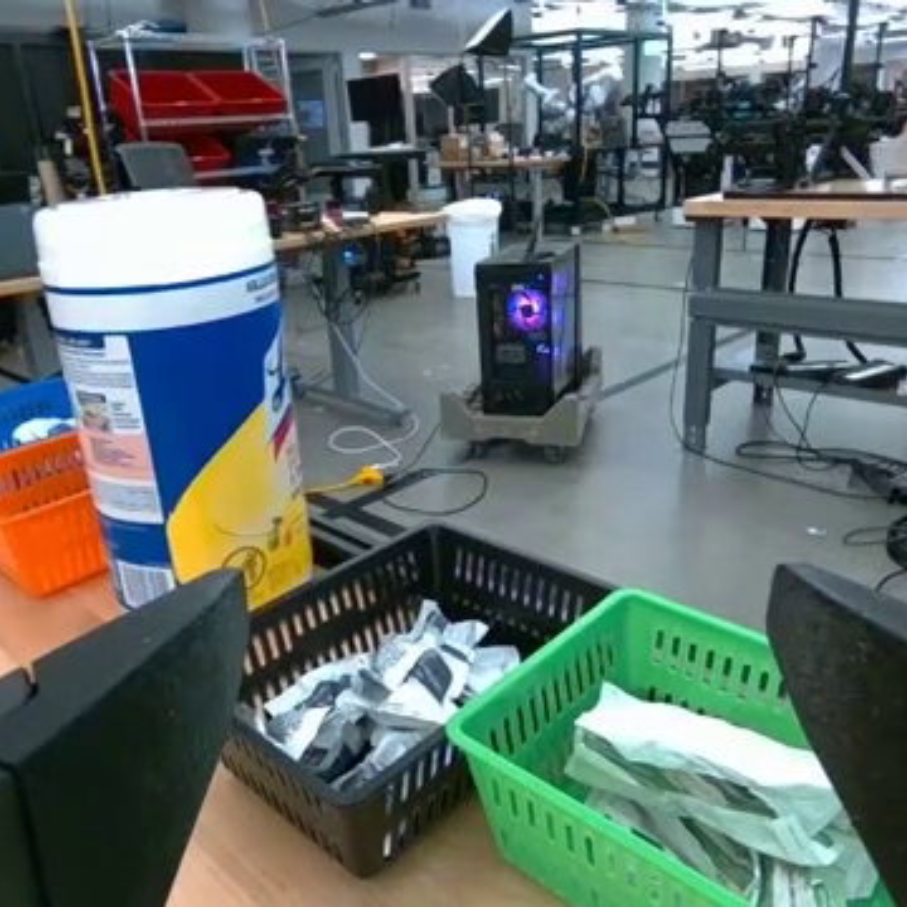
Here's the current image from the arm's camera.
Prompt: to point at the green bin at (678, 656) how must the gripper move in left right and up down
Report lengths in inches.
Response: To aim the arm at the green bin, jog it 3.4 in right and 5.0 in down.

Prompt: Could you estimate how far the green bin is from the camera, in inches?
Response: The distance between the lens and the green bin is 12.4 in.

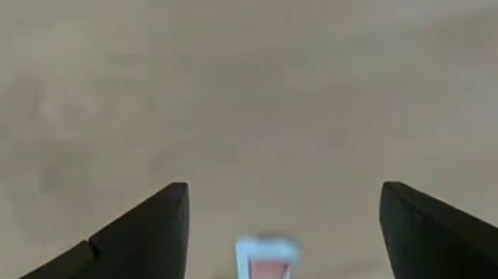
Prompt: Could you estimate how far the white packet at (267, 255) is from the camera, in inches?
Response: The distance between the lens and the white packet at (267, 255) is 8.4 in.

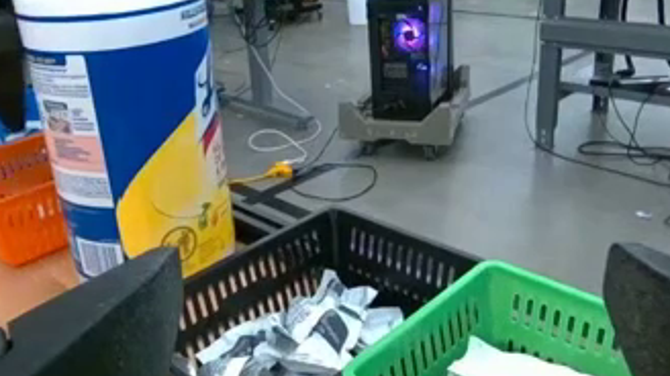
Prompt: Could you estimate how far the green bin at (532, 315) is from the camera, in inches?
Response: The distance between the lens and the green bin is 12.4 in.

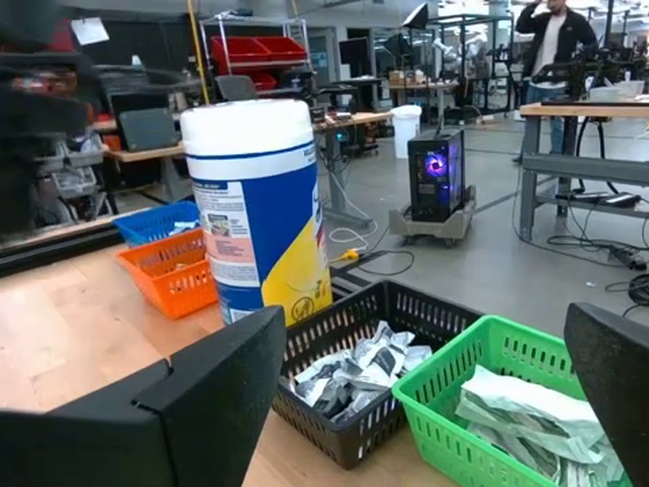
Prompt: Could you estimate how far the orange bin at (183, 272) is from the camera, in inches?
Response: The distance between the lens and the orange bin at (183, 272) is 17.4 in.

